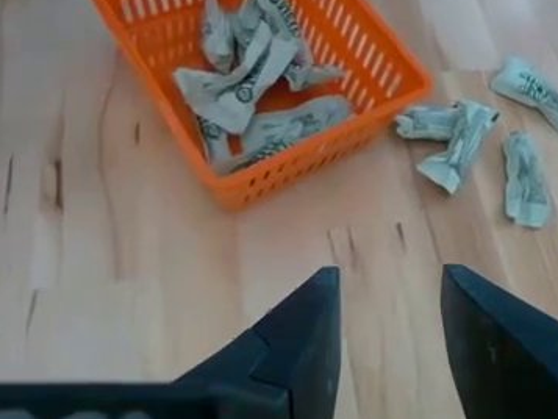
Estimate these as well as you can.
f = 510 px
(1) Work out whether the spot at x=430, y=333 or the spot at x=57, y=74 is the more distant one.
Options: the spot at x=57, y=74 | the spot at x=430, y=333
Solution: the spot at x=57, y=74
(2) In terms of distance from the camera, does the spot at x=518, y=254 exceed the spot at x=505, y=68?
Options: No | Yes
Solution: No
(3) Would the spot at x=375, y=257 be more than 10cm from the camera in this shot?
Options: Yes | No
Solution: Yes
(4) What's the depth to the spot at x=166, y=311?
Options: 23cm | 34cm
Solution: 23cm
(5) What distance is the spot at x=277, y=247 from the camera at?
Options: 24cm | 13cm
Solution: 24cm
